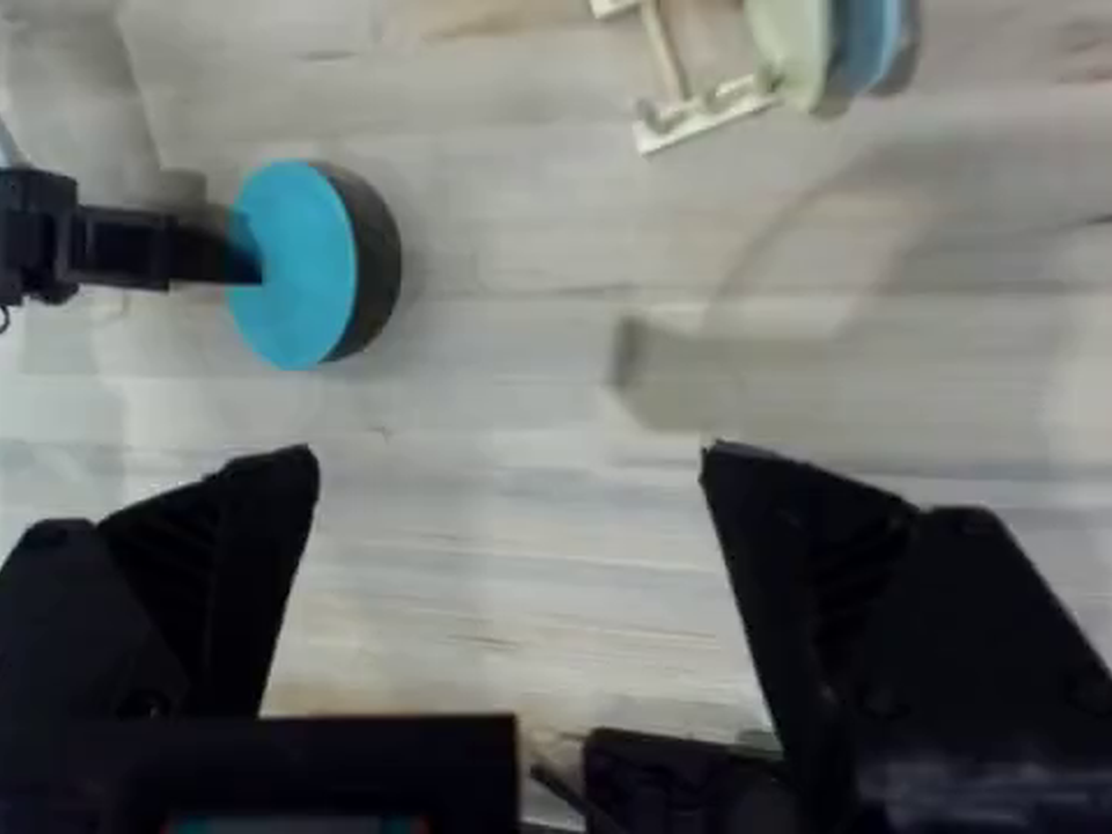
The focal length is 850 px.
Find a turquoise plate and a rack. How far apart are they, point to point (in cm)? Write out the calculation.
Turquoise plate: at (300, 262), depth ≈ 46.8 cm
Rack: at (710, 110), depth ≈ 39.8 cm
Gap in the image plane ≈ 21.8 cm
Depth gap = 46.8 - 39.8 = 7.0 cm
Total distance = √(gap in the image plane² + depth gap²) = √(21.8² + 7.0²) = 22.9 cm
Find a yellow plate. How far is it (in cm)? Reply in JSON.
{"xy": [791, 42], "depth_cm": 33.8}
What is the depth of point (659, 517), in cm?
45.3
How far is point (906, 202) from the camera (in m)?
0.393
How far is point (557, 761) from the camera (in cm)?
49.7
